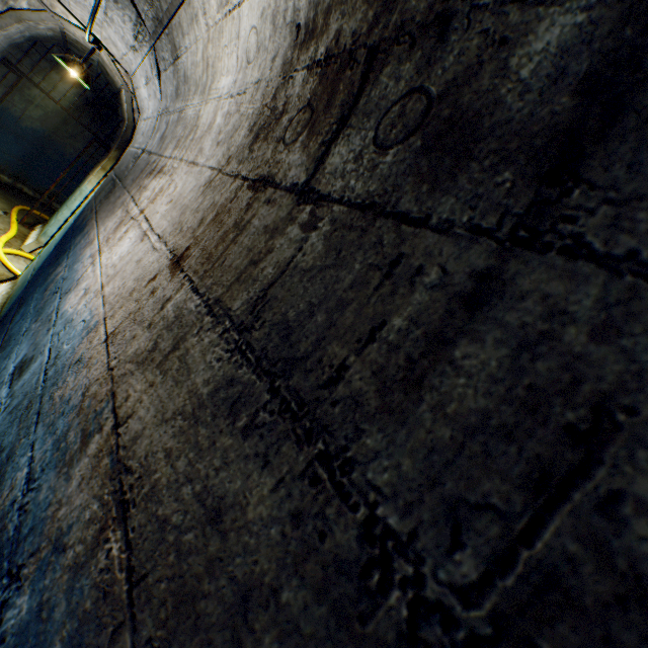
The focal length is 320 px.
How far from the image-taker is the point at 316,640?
0.30m

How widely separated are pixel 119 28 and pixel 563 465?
4605 millimetres

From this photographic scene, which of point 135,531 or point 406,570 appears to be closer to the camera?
point 406,570

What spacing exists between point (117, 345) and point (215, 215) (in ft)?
1.59

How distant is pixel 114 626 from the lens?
0.44 m

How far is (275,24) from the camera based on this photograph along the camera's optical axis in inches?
41.6

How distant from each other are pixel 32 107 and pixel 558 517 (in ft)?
33.8

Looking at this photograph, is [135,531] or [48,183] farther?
[48,183]

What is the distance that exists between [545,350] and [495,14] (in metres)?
0.51

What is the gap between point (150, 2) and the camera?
7.20 ft

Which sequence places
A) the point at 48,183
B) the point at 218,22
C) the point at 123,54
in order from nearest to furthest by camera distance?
1. the point at 218,22
2. the point at 123,54
3. the point at 48,183

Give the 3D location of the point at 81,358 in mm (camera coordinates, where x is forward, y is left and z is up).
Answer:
(1077, 806, -116)

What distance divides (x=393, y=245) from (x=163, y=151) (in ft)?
7.54

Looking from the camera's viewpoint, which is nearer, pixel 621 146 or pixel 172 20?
pixel 621 146

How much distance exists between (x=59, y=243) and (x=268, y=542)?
4.01m

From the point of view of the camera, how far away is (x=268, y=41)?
1.11 m

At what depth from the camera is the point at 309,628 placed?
0.31 meters

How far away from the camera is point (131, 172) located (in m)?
2.76

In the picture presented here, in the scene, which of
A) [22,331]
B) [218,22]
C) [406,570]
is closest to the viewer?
[406,570]

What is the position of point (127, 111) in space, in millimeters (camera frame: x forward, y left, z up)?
(5098, 3098, 3337)

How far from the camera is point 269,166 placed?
893mm

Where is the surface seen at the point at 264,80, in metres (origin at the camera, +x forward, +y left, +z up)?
(1.10, 0.20, 0.83)

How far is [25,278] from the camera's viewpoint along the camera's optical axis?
11.1 ft
